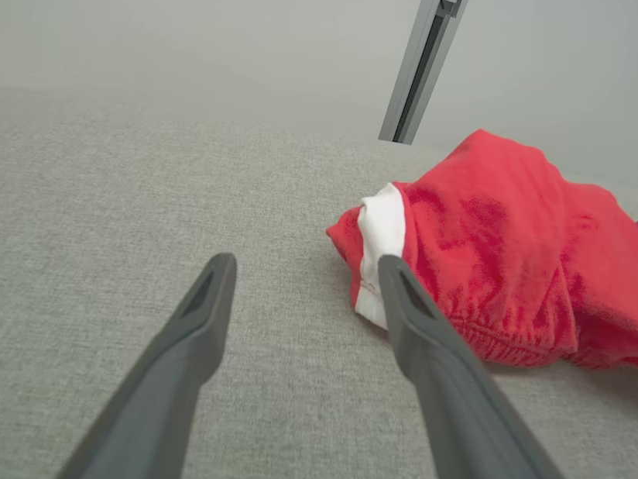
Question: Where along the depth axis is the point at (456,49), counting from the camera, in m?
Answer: Close to 0.638 m.

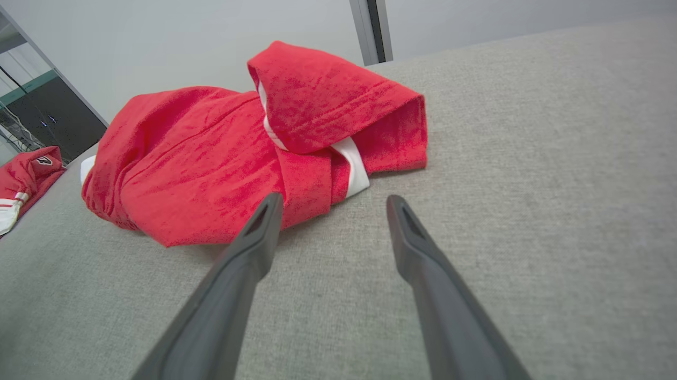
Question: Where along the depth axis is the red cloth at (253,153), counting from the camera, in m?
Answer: Close to 0.167 m.

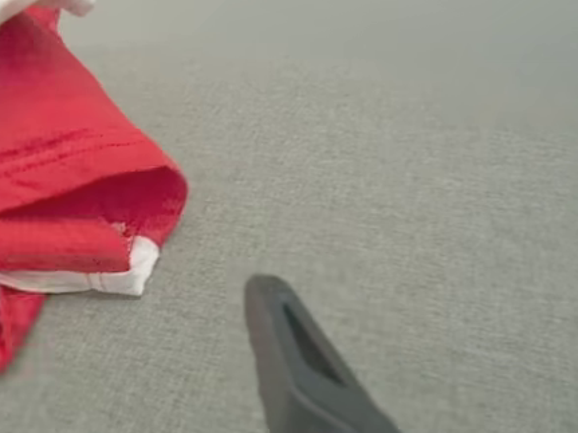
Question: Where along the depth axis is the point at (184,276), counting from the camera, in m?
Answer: Close to 0.249 m.

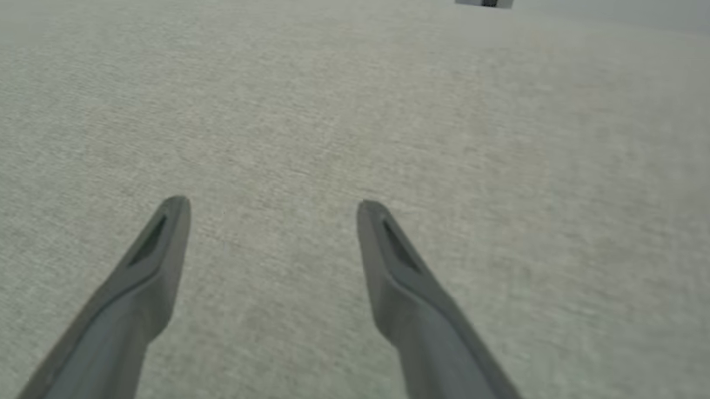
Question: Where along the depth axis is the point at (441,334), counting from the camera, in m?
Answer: Close to 0.075 m.

